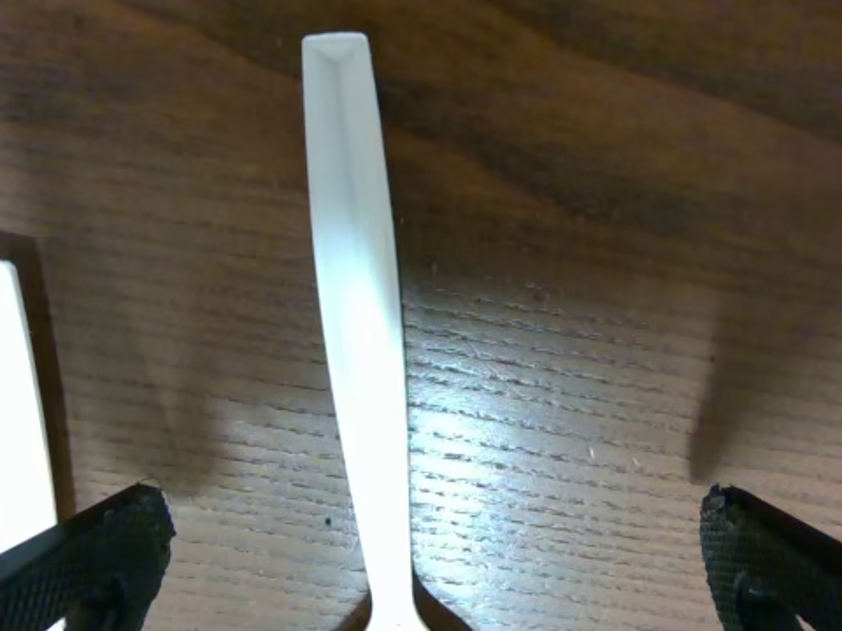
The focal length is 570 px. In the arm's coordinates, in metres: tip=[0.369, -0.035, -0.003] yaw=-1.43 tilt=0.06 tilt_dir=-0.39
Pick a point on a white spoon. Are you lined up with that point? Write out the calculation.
White spoon: pixel (348, 186)
Going straight down, the gripper lands at: (422, 486)
Offset right in the picture: about -0.011 m
Offset up in the picture: about 0.054 m
Picture right, in the arm's axes = (cos(yaw), sin(yaw)) = (cos(-1.43), sin(-1.43)) = (0.140, -0.990)
Picture up, in the arm's axes = (-sin(yaw), cos(yaw)) = (0.990, 0.140)
Move = offset right * picture right + offset up * picture up = -0.011 * (0.140, -0.990) + 0.054 * (0.990, 0.140) = (0.052, 0.018) m
Goal = tip + move = (0.369, -0.035) + (0.052, 0.018) = (0.421, -0.017) m
Length of the move = sqrt(0.052^2 + 0.018^2) = 0.055 m
Lined up (within 0.02 m)? 0.055 >= 0.02, so no
